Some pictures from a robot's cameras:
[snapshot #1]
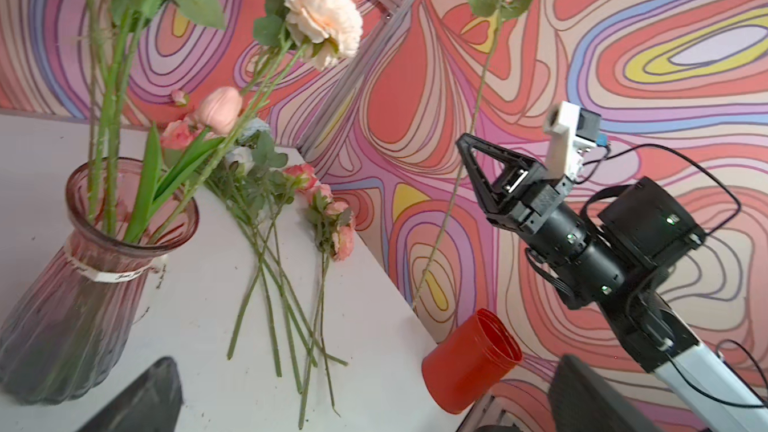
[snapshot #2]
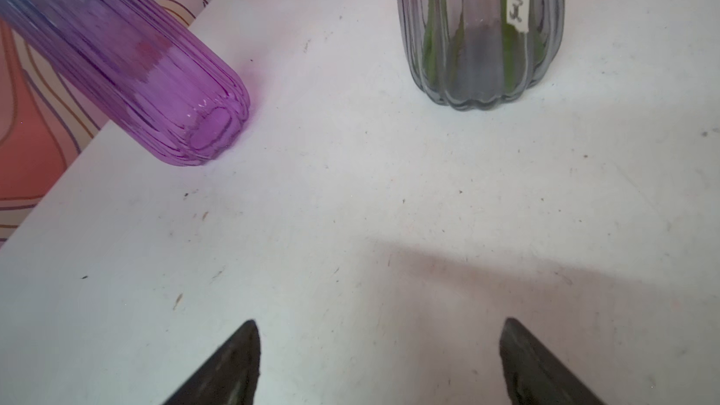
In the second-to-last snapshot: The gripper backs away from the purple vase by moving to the right.
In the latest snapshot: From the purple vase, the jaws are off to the right as seen in the photo.
